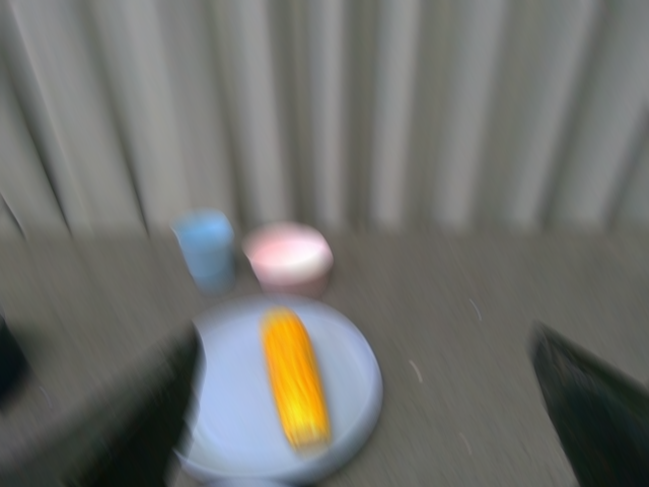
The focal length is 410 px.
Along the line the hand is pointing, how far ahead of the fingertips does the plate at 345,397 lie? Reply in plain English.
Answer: Along the tool axis, the plate at 345,397 sits beyond the tool tip by 20.0 cm.
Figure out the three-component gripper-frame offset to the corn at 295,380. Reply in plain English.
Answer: The arm brings its fingertips to the corn at 295,380 by translating the gripper 3.6 cm to the left, 22.6 cm down and 18.8 cm forward.
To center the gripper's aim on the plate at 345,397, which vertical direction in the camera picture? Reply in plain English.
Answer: To be aimed dead at the plate at 345,397, I should move in my camera view down.
